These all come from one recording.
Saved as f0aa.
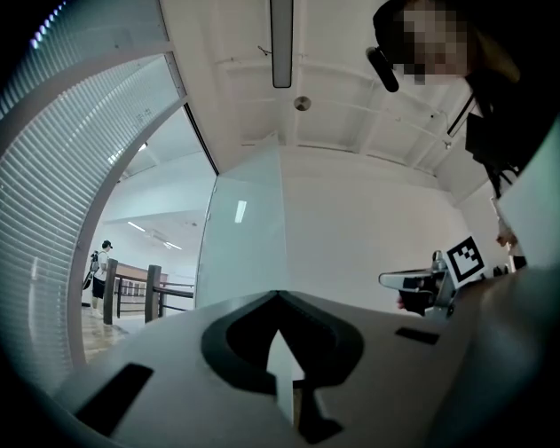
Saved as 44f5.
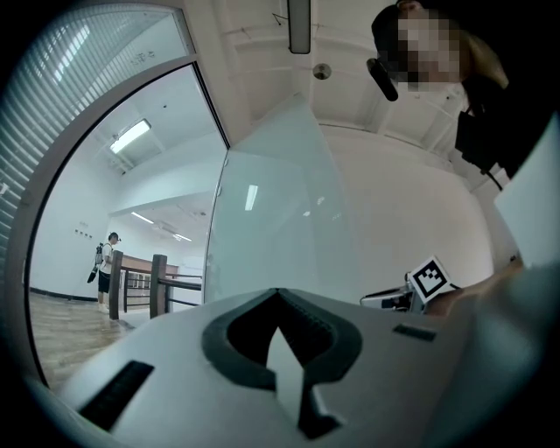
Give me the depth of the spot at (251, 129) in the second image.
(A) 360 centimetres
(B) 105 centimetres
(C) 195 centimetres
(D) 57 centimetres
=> B
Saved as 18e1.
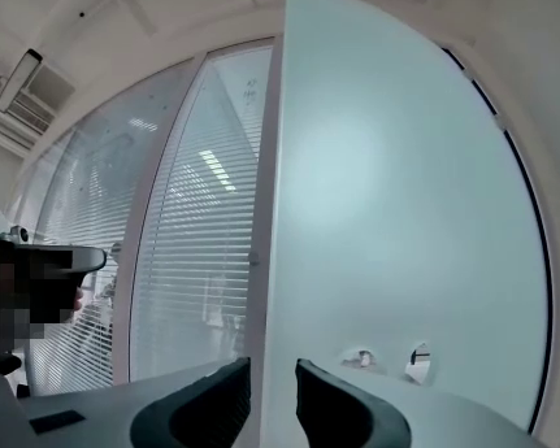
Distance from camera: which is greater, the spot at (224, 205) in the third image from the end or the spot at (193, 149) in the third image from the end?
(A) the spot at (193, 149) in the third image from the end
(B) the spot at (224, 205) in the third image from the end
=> A
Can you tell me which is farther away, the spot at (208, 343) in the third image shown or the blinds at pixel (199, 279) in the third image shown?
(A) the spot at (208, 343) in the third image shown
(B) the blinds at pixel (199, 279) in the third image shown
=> B
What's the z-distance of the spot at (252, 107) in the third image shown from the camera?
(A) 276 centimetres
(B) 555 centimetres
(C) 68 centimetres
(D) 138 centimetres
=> C
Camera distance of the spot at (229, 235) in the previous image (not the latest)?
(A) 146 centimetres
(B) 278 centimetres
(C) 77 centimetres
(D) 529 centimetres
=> C
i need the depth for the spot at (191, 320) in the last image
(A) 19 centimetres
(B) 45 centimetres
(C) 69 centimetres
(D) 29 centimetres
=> B
